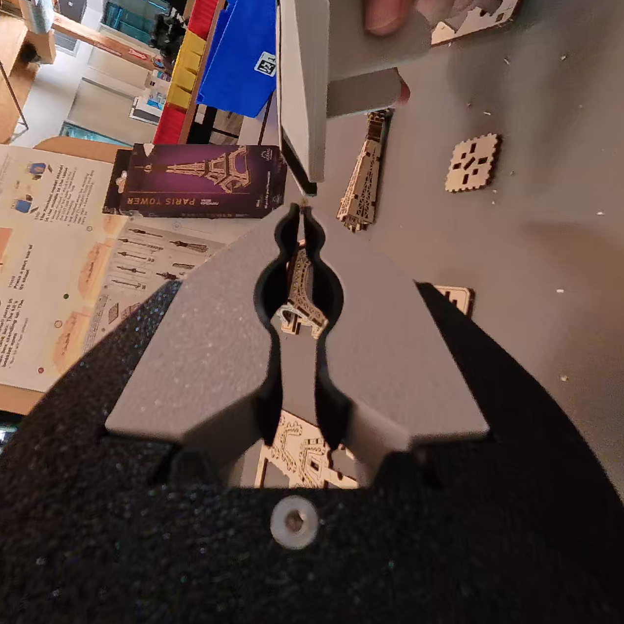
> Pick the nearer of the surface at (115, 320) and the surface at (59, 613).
Going with the surface at (59, 613).
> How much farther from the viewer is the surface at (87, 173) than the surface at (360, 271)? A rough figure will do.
Depth difference is 0.38 m.
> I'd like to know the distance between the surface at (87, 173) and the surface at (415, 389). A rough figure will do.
I'd say 0.55 m.
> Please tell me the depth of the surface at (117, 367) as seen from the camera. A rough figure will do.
I'd say 0.08 m.
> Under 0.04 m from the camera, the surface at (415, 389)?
no
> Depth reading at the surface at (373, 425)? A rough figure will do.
About 0.07 m.
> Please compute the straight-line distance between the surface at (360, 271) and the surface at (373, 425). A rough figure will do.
I get 0.04 m.
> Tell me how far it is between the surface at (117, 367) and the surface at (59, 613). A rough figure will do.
Somewhere around 0.04 m.
